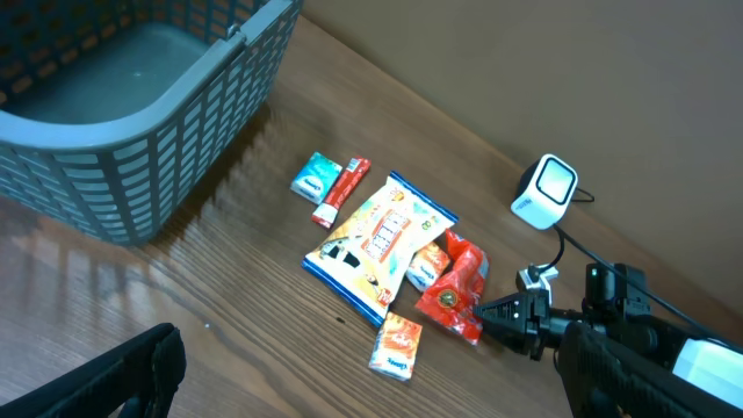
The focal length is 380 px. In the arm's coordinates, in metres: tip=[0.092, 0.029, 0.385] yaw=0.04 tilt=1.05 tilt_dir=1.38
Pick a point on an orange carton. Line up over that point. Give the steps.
Orange carton: pixel (396, 347)
Going straight down, the gripper lands at: (236, 414)
Error right in the image ≈ 0.184 m
Error up in the image ≈ 0.081 m
Image right, in the arm's axes = (cos(yaw), sin(yaw)) = (cos(0.04), sin(0.04)) = (0.999, 0.040)
Image up, in the arm's axes = (-sin(yaw), cos(yaw)) = (-0.040, 0.999)
Move = error right × image right + error up × image up = 0.184 × (0.999, 0.040) + 0.081 × (-0.040, 0.999) = (0.181, 0.088) m
Goal = tip + move = (0.092, 0.029) + (0.181, 0.088) = (0.273, 0.117) m
Distance to move = √(0.181² + 0.088²) = 0.201 m
Already lined up (within 0.02 m)? 0.201 ≥ 0.02, so no
